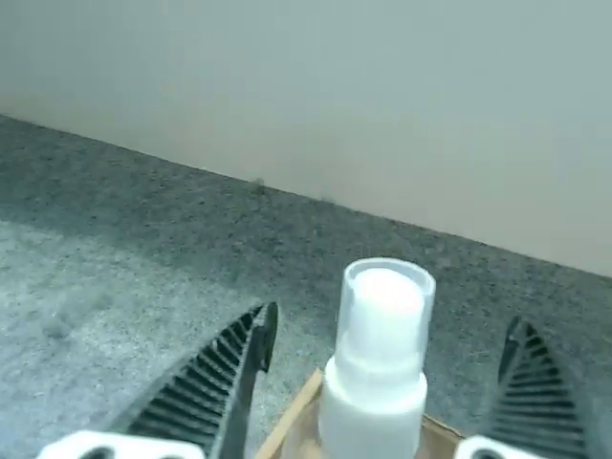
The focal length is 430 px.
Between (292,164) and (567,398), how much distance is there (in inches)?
10.77

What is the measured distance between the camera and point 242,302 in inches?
10.41

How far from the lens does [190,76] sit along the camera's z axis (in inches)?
12.78

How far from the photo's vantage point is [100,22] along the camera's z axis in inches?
12.91

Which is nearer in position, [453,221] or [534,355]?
[534,355]

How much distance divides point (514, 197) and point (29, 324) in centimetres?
30.6

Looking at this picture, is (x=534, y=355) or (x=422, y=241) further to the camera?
(x=422, y=241)

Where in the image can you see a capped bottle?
(375, 383)

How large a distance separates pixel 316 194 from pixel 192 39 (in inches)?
5.60

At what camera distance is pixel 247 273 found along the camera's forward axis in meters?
0.283

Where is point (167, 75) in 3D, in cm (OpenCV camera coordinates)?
(-11.5, -11.9, 33.3)

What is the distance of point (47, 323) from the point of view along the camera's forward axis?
9.86 inches

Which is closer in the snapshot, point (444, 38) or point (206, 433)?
point (206, 433)

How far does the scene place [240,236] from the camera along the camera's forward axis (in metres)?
0.311

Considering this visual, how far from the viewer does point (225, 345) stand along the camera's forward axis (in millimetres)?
97

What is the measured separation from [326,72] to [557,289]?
8.02 inches

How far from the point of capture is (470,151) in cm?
27.5

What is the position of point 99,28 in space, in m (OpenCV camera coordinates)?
(-0.167, -0.155, 0.332)
